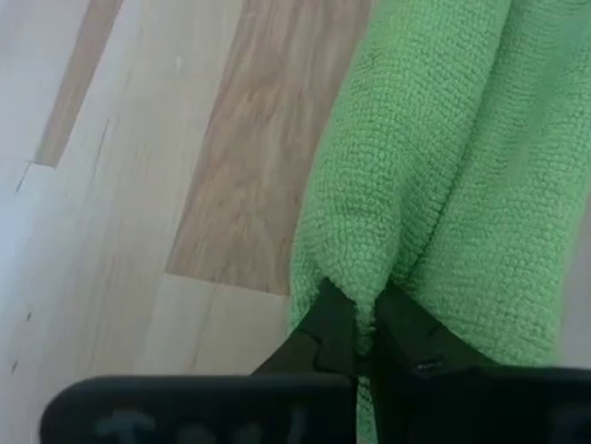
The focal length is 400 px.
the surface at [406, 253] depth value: 10.6 centimeters
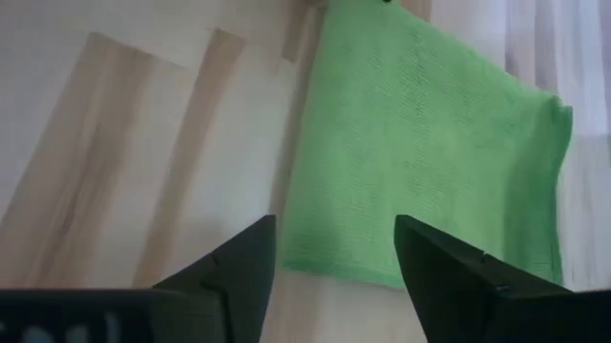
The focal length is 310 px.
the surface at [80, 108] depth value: 11.9 centimeters
